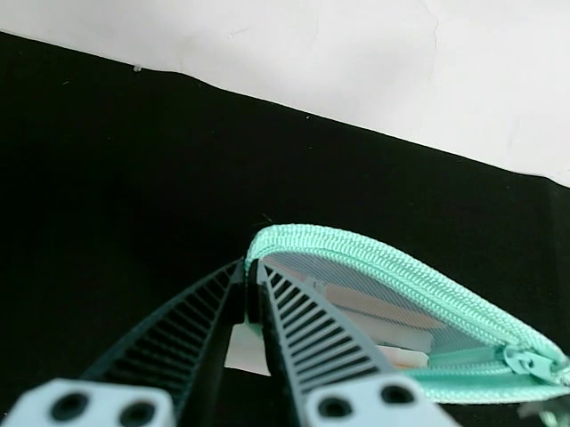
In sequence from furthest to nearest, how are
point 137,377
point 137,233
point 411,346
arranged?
point 137,233
point 411,346
point 137,377

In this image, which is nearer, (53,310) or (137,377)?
(137,377)

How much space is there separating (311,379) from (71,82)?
0.920 feet

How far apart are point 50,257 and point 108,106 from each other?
10.9cm

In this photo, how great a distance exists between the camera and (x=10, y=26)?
282 mm

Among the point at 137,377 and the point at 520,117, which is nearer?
the point at 137,377

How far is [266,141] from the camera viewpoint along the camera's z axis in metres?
0.289

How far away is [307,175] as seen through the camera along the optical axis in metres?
0.288

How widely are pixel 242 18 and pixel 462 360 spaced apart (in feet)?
0.873

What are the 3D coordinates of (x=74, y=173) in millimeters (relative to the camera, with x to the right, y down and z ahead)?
(-140, -25, 268)

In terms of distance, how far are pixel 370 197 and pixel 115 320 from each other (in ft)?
0.621

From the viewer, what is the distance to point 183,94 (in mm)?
285

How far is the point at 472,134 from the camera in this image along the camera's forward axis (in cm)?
30.2

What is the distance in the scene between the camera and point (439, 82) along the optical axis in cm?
30.7

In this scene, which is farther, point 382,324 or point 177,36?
point 177,36

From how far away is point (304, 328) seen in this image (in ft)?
0.325

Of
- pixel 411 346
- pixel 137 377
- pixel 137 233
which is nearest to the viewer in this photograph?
pixel 137 377

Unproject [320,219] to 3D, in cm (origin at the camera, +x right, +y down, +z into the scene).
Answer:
(2.5, 0.5, 28.2)

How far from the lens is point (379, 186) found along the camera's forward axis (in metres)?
0.294

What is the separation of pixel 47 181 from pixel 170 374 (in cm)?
22.8

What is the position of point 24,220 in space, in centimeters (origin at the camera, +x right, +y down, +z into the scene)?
(-16.6, 0.5, 25.8)

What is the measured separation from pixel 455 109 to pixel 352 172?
0.306 ft

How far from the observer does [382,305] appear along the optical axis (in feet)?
0.579
